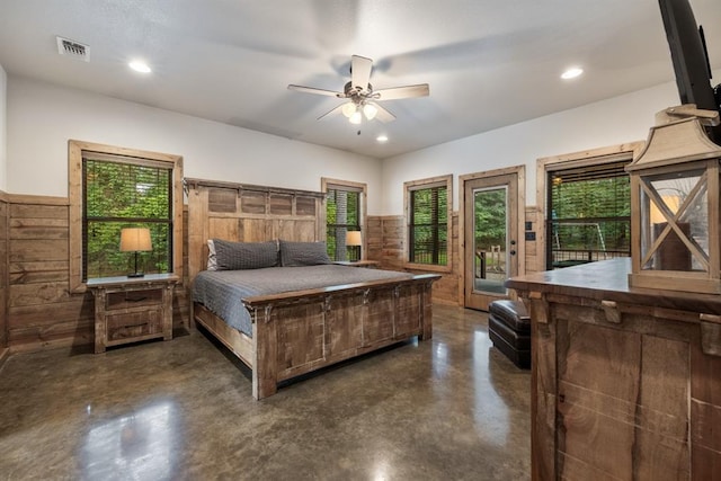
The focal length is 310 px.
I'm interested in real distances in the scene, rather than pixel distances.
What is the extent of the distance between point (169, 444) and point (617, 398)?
230 cm

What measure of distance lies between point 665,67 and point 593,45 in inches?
39.5

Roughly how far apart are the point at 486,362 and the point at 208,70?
13.4 feet

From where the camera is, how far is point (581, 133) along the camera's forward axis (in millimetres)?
3990

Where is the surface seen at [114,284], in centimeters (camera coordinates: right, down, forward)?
(-264, 47, 327)

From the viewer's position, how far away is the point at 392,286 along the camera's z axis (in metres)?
3.26

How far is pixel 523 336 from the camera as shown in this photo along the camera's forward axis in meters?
2.87

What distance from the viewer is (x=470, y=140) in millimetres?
5207

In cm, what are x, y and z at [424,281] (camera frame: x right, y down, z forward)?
(74, 47, 355)

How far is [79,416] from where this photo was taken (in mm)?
2137

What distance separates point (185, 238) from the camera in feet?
14.0

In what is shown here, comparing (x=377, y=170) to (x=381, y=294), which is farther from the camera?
(x=377, y=170)

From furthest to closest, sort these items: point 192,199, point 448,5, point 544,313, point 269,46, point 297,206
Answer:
point 297,206 > point 192,199 > point 269,46 > point 448,5 > point 544,313

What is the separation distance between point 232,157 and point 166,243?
1593mm

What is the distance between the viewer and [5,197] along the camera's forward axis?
3.14m

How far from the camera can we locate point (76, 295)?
3.57 meters

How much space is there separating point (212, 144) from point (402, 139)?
3.07 metres

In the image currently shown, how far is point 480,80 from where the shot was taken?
3326mm

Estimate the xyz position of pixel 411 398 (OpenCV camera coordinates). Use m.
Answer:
(0.40, 1.23, 2.39)

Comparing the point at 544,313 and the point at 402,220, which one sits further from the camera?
the point at 402,220

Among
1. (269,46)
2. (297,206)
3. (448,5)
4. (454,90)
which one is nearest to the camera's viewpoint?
(448,5)

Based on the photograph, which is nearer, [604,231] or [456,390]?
[456,390]

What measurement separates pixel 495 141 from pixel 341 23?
3.38 m
